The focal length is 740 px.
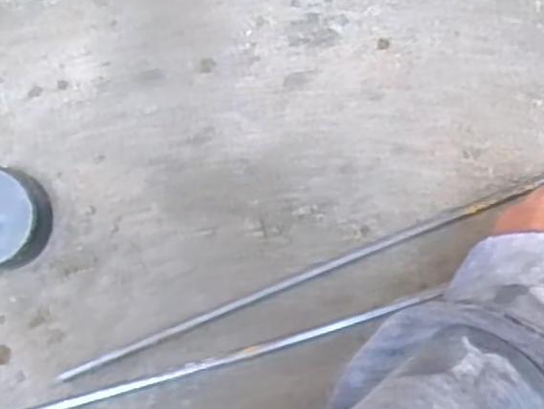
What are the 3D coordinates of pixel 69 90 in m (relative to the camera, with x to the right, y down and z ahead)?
(-0.133, -0.075, 0.491)

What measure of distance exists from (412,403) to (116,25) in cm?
33.1

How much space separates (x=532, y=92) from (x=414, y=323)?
220 mm

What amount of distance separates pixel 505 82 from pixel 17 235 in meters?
0.320

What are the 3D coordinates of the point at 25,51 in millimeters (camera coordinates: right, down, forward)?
(-163, -101, 497)

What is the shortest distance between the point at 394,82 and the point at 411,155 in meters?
0.048

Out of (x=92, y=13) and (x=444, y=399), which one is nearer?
(x=444, y=399)

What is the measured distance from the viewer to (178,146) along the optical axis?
48.5 centimetres

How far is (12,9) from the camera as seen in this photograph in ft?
1.636

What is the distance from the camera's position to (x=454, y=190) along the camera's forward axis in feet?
1.527

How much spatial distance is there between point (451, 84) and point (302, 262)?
146mm

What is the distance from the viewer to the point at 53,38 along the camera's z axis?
0.495 meters

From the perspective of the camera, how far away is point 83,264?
1.601 ft

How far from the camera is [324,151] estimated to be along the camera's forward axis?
18.64 inches

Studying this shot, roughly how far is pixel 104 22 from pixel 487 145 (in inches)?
10.26

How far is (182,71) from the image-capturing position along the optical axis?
0.488 metres

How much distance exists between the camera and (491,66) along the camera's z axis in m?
0.467

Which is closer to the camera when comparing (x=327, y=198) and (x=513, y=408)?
(x=513, y=408)

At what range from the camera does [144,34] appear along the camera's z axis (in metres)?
0.492

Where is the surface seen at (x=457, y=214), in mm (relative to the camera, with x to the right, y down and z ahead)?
(116, 7, 462)

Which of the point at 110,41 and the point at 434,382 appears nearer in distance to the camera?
the point at 434,382
